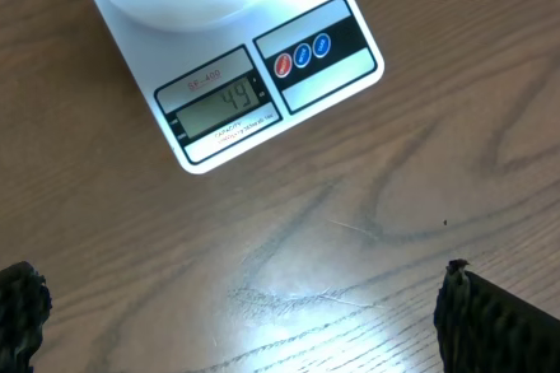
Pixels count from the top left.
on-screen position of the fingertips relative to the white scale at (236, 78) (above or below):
Below.
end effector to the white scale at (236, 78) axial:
7.5 inches.
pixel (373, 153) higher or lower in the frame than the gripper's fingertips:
Higher.
